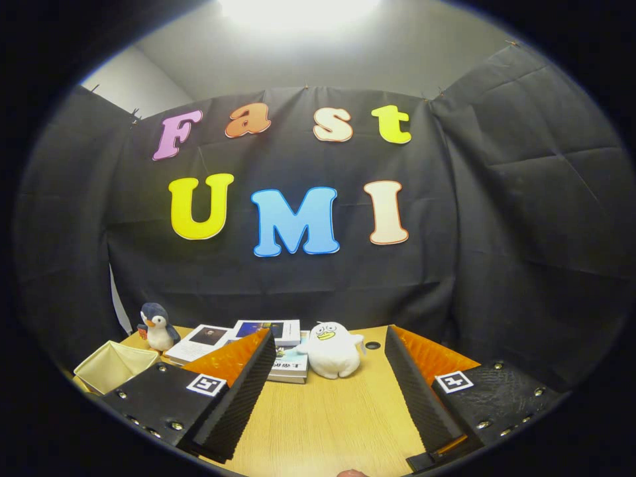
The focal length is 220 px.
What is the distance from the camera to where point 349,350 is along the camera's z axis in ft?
1.645

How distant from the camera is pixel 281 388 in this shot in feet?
1.479

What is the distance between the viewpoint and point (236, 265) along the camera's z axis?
913 millimetres

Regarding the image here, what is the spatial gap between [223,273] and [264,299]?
0.229m

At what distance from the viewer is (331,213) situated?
927mm

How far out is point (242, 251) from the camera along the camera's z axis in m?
0.913

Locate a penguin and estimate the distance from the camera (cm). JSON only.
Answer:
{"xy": [157, 326], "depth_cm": 52.7}

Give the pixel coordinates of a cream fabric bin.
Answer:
(114, 365)

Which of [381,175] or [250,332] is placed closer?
[250,332]

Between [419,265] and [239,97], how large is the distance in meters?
1.376

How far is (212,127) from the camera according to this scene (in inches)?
34.88

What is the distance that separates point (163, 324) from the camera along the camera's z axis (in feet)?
1.809

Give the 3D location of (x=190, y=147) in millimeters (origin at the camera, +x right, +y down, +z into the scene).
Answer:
(-657, -538, 881)

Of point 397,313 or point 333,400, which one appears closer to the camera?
point 333,400

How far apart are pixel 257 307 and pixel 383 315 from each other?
58.8 centimetres

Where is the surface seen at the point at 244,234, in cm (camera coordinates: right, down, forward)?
(-31.9, -2.0, 91.1)

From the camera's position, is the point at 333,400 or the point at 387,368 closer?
the point at 333,400

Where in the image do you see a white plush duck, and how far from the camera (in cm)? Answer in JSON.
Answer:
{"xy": [332, 348], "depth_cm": 50.3}

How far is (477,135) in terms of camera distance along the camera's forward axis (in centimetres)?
69.5

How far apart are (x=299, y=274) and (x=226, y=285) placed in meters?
0.342
